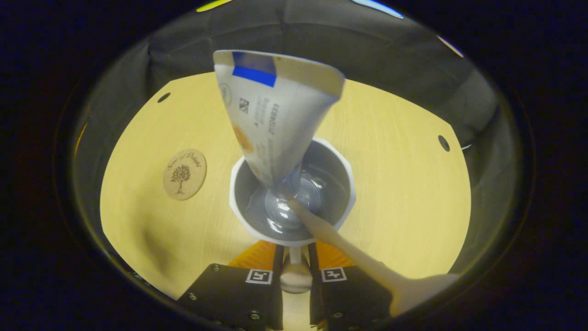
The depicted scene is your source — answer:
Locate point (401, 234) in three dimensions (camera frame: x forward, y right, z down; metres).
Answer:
(0.157, 0.158, 0.109)

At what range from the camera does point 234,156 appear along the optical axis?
20.0 centimetres

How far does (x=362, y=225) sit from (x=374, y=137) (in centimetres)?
16.0

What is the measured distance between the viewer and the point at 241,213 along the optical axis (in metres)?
0.081

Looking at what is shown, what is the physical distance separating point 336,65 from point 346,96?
213 millimetres

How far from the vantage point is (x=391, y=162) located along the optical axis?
20.2 cm

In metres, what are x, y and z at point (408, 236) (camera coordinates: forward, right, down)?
(0.154, 0.174, 0.116)

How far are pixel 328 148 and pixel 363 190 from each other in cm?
12.1

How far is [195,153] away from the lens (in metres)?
0.199

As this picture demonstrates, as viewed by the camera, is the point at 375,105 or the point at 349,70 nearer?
the point at 375,105

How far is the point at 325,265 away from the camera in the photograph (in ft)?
0.234

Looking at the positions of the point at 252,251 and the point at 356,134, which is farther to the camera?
the point at 356,134

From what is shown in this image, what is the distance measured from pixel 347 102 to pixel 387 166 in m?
0.161

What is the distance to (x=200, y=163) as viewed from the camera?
19.3cm

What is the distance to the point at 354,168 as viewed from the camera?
196 millimetres

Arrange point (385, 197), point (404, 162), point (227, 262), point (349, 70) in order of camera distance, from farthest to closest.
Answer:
point (349, 70) → point (404, 162) → point (385, 197) → point (227, 262)

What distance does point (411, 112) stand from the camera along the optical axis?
0.263m

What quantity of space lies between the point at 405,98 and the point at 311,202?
532mm

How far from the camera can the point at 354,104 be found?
9.93 inches

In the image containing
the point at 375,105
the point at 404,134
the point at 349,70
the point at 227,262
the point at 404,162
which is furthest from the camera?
the point at 349,70

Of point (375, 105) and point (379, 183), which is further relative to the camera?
point (375, 105)

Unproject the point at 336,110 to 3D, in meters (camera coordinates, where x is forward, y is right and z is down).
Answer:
(0.242, 0.076, -0.122)

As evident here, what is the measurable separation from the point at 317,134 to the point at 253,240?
0.192 meters
